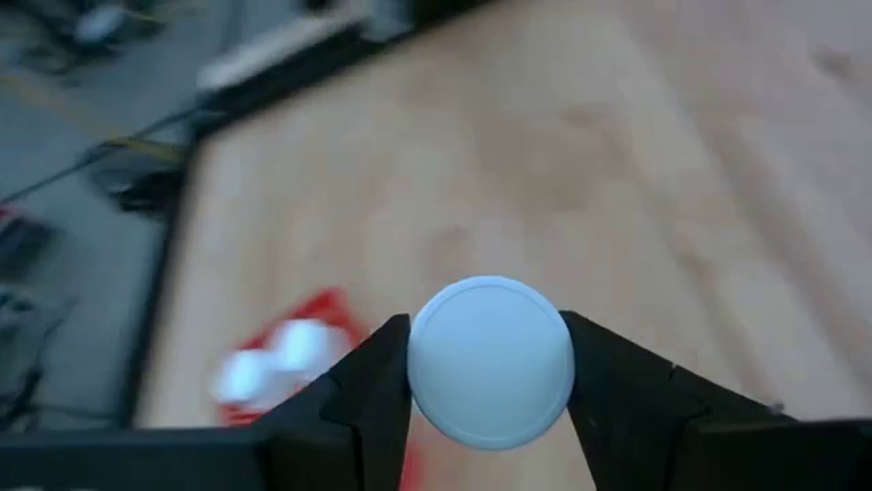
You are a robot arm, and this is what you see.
[request] Quick one: is the round white cap seen at (492, 359) under 70 mm wide? (yes/no)
[reply] Yes
[request] distance from the round white cap seen at (492, 359) to the red basket seen at (324, 307)? Use mm. A rough figure will do.
[reply] The distance is about 254 mm.
